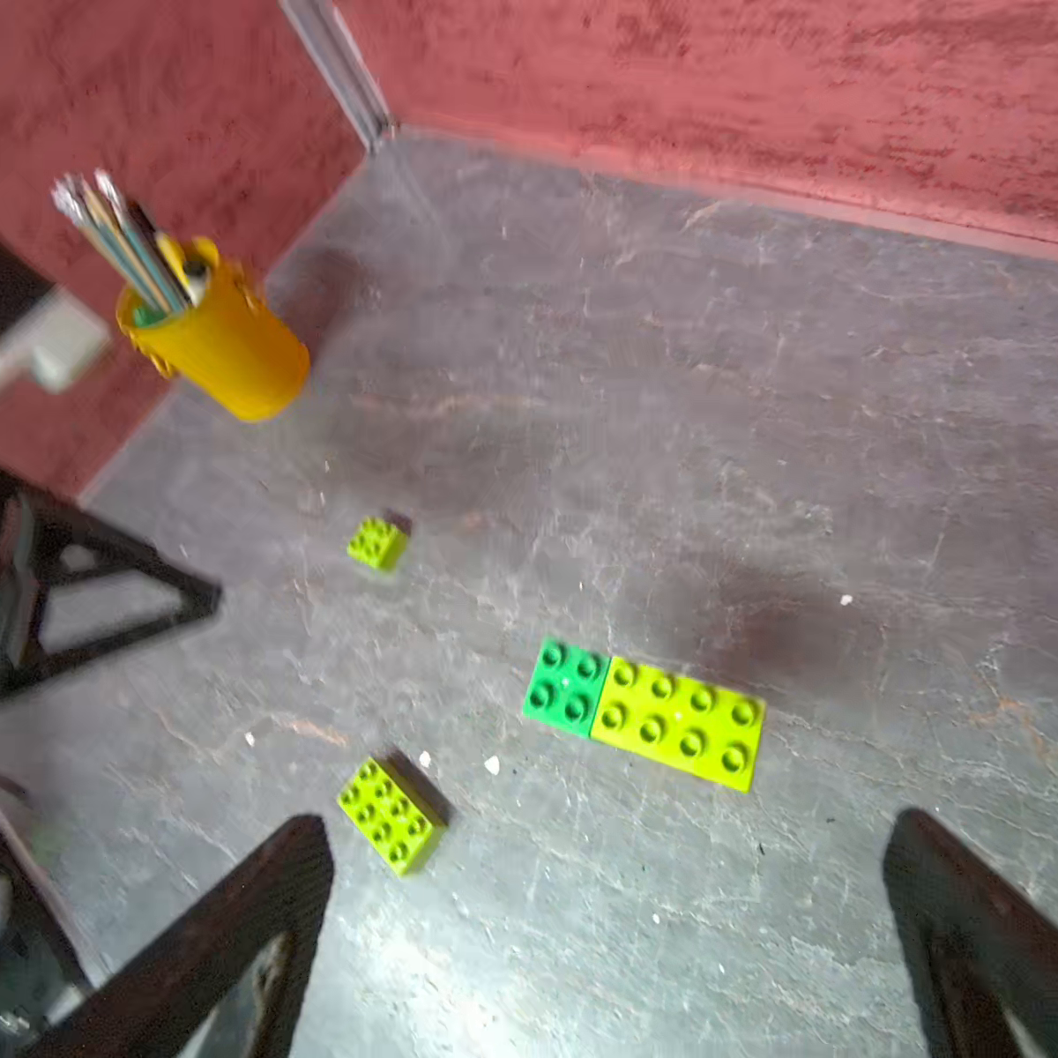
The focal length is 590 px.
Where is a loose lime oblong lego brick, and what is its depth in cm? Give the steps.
Location: (393, 815)
Edge pixels: (351, 779), (428, 856)
Size in the image = √((428 - 351)² + (856 - 779)²) = 109 px
Physical size ≈ 6.9 cm
Depth = focal length × physical size / size in the image = 590 × 6.9 / 109 = 37.3 cm
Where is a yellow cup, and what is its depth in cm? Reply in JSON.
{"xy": [219, 353], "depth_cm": 49.9}
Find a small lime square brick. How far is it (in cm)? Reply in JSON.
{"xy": [376, 543], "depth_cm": 44.7}
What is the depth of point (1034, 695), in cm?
32.1
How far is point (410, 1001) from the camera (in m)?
0.338
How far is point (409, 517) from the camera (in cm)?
47.4
